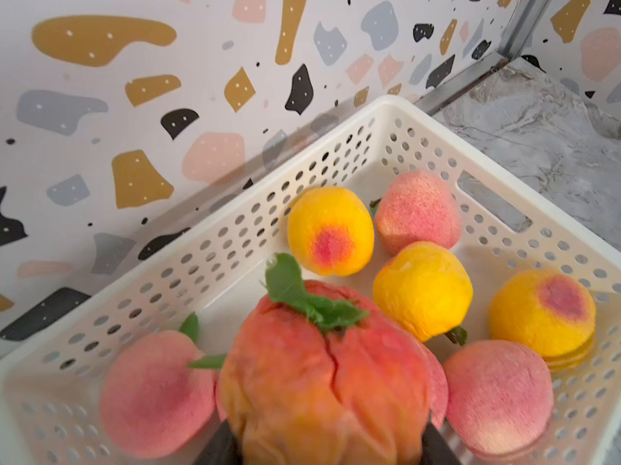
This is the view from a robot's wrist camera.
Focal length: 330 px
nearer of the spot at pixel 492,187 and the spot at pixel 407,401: The spot at pixel 407,401.
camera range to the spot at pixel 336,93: 33.2 centimeters.
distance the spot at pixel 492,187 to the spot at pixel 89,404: 32.7 centimeters.
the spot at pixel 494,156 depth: 37.5 centimeters.
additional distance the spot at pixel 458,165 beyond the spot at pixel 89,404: 4.3 centimeters.
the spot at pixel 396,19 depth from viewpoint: 32.2 centimeters.
